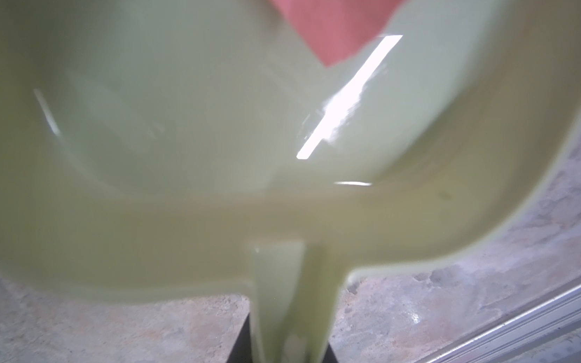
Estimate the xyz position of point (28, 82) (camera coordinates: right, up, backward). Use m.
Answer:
(-0.066, 0.023, -0.056)

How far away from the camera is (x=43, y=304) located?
88mm

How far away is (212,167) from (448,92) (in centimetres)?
6.7

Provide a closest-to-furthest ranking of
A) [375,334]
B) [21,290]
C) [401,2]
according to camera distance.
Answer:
[401,2] → [21,290] → [375,334]

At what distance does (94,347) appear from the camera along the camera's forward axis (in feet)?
0.36

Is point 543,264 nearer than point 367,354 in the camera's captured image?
Yes

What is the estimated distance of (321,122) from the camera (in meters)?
0.07

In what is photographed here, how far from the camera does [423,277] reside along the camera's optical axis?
130 millimetres

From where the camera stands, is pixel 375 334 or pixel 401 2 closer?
pixel 401 2

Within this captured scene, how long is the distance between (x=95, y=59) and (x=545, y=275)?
0.794 feet

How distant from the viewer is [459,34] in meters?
0.06

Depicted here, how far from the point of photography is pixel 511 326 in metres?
0.18

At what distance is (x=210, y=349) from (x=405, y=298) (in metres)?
0.12

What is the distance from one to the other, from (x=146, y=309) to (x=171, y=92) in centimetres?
9.4

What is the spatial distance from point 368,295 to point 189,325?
3.74 inches

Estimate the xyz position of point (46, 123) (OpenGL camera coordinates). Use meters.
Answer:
(-0.067, 0.015, -0.060)

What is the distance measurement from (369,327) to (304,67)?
154 millimetres

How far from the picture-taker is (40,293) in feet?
0.28

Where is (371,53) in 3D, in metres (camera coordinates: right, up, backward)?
(0.019, 0.028, -0.057)

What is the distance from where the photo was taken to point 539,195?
107 millimetres

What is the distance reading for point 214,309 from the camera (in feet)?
0.36

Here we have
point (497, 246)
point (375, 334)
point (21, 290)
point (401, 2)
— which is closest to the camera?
point (401, 2)
